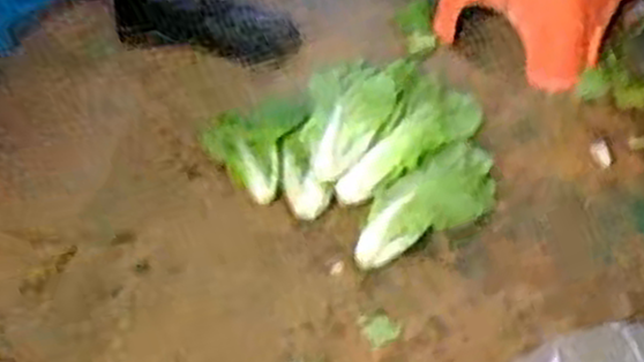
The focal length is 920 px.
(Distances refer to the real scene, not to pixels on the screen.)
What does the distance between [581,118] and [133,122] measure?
0.642 metres

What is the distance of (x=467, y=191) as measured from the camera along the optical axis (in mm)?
1117

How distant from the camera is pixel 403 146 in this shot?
1159mm

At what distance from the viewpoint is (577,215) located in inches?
43.20

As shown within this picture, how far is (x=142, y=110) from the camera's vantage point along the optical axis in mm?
1409

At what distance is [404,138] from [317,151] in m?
0.124

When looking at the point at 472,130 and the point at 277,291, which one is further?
the point at 472,130

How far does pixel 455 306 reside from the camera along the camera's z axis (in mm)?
1035

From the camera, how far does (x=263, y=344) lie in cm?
99.0

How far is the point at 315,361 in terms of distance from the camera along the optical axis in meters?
0.979

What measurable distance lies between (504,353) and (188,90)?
2.204 feet

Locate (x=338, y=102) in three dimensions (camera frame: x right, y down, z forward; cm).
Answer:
(2.4, -10.1, 121.0)

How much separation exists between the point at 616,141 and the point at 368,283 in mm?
395

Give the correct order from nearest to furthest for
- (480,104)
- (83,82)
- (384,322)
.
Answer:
(384,322) → (480,104) → (83,82)

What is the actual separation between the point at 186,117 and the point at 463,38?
43.2cm

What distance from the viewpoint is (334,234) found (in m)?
1.095

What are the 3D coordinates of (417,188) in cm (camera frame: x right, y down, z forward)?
(11.4, 0.9, 110.6)

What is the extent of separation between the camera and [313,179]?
1096mm

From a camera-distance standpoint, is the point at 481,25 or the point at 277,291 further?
the point at 481,25

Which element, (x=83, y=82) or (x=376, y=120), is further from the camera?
(x=83, y=82)

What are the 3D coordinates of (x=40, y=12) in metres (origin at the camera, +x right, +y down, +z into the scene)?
(-0.382, -0.231, 1.399)

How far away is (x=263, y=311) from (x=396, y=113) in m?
0.329

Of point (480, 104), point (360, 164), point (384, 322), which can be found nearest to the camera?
point (384, 322)
